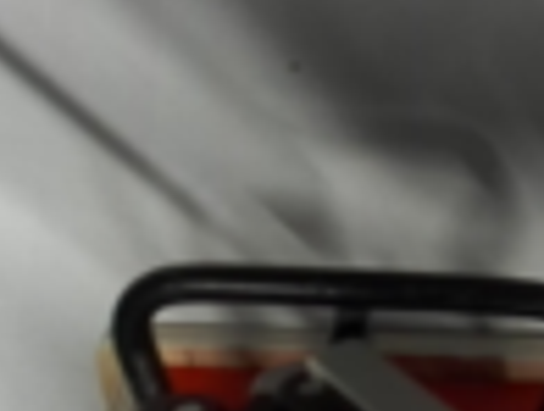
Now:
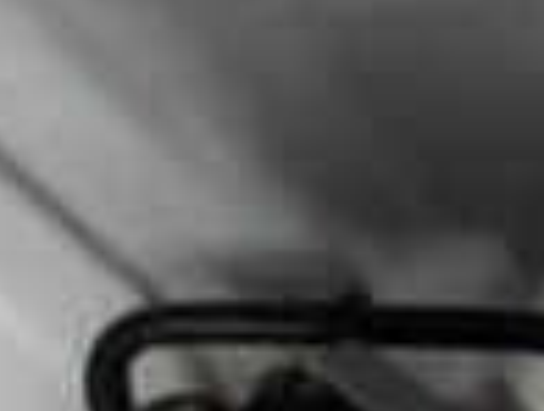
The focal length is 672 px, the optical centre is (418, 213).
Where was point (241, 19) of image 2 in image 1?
out of view
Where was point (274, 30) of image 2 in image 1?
out of view
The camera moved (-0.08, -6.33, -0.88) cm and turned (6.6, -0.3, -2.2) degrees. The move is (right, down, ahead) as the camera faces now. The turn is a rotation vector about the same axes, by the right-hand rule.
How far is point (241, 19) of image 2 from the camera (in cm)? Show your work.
In image 1: out of view, so can't triangulate
Estimated depth ≈ 12.9 cm
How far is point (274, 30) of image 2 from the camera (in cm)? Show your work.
In image 1: out of view, so can't triangulate
Estimated depth ≈ 13.0 cm
